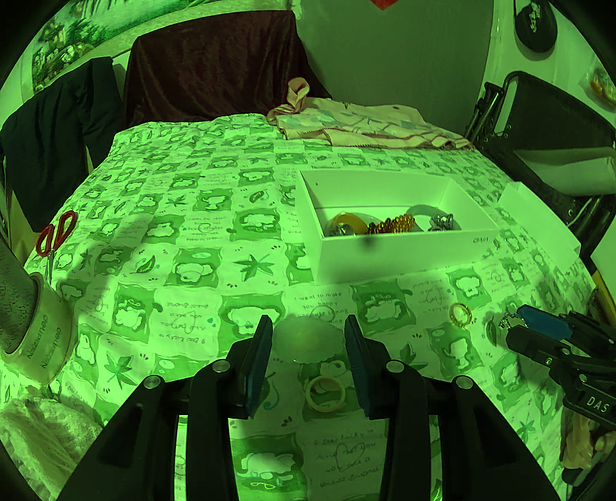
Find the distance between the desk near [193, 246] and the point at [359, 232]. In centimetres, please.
In the real scene, the desk near [193, 246] and the point at [359, 232] are separated by 14.4 cm, point to point.
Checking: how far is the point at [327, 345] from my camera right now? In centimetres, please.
From the lens, the point at [327, 345] is about 13.8 cm away.
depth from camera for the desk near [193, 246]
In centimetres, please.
Measured from the camera, the desk near [193, 246] is 18.8 cm away.
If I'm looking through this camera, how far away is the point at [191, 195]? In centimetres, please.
The depth at the point at [191, 195] is 24.1 cm.
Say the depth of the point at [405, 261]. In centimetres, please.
From the lens, the point at [405, 261] is about 17.6 cm away.
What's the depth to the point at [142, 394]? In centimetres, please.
Looking through the camera, the point at [142, 394] is about 5.6 cm away.
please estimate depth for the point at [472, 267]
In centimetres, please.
From the viewpoint of this photo, the point at [472, 267] is 20.0 cm away.
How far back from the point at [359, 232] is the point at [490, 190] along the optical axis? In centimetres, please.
Relative to the point at [359, 232], the point at [490, 190] is further back by 14.1 cm.
